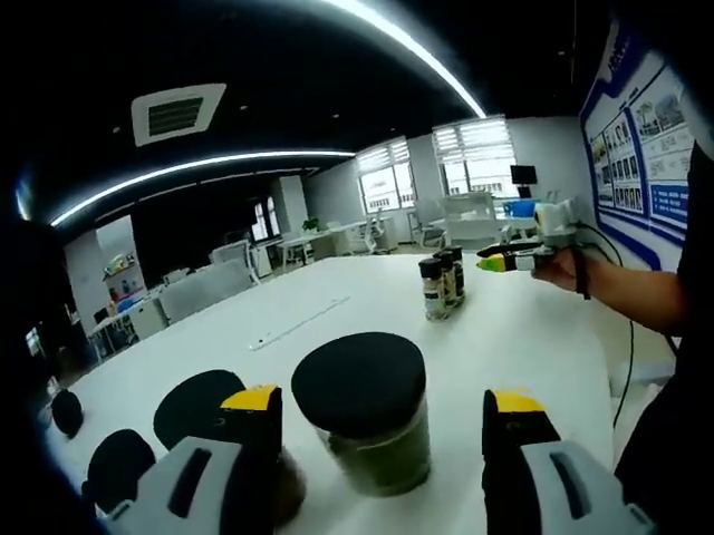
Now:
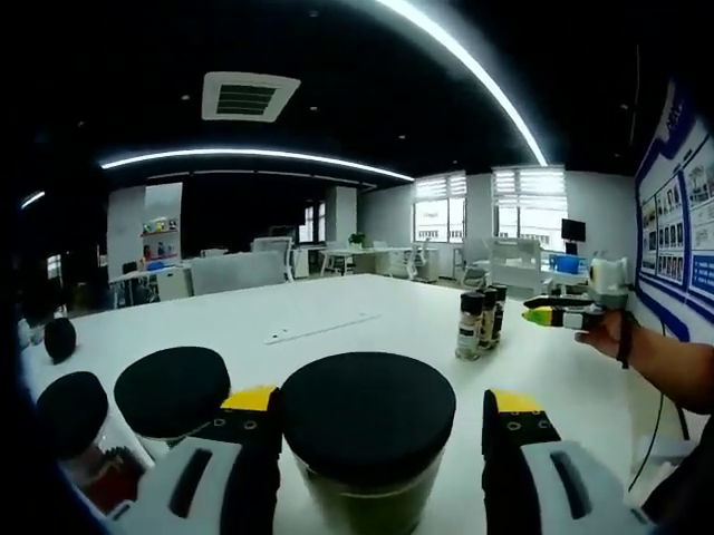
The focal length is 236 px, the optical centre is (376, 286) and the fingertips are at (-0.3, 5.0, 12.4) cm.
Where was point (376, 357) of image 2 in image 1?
[355, 338]
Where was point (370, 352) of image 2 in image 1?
[349, 336]
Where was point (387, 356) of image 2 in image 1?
[364, 335]
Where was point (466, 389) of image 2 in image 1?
[442, 347]
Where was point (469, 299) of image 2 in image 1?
[426, 266]
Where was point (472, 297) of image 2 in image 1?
[429, 263]
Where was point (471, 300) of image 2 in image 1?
[429, 267]
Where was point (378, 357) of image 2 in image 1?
[357, 338]
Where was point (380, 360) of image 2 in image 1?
[359, 340]
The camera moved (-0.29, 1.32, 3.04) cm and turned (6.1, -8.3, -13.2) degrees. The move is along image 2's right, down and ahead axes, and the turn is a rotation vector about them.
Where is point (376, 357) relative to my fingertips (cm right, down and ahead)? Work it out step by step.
Same point in image 1: (355, 338)
Lens distortion: small
Corrected for the turn = (355, 338) rotated by (-6.1, 8.3, 13.2) degrees = (374, 362)
Parallax in y = 362 - 357 = 5 px, too small to triangulate
Estimated depth ≈ 13.5 cm
Right of the camera = (x - centre x) * depth / focal length = (376 - 376) * 13.5 / 236 = 0.0 cm
Down from the camera = (y - centre y) * depth / focal length = (357 - 286) * 13.5 / 236 = 4.1 cm
Offset = (right, down, depth) - fingertips = (0.0, 4.1, 13.5) - (-0.3, 5.0, 12.4) = (0.3, -0.9, 1.1) cm
Between the fingers? maybe
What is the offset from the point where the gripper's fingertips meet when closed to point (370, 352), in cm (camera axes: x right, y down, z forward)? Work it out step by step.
Same point in image 1: (349, 336)
Lens distortion: small
Corrected for the turn = (349, 336) rotated by (-6.1, 8.3, 13.2) degrees = (369, 358)
Parallax in y = 358 - 352 = 6 px, too small to triangulate
Estimated depth ≈ 14.2 cm
Right of the camera = (x - centre x) * depth / focal length = (370 - 376) * 14.2 / 236 = -0.4 cm
Down from the camera = (y - centre y) * depth / focal length = (352 - 286) * 14.2 / 236 = 4.0 cm
Offset = (right, down, depth) - fingertips = (-0.4, 4.0, 14.2) - (-0.3, 5.0, 12.4) = (-0.1, -1.0, 1.8) cm
Between the fingers? no
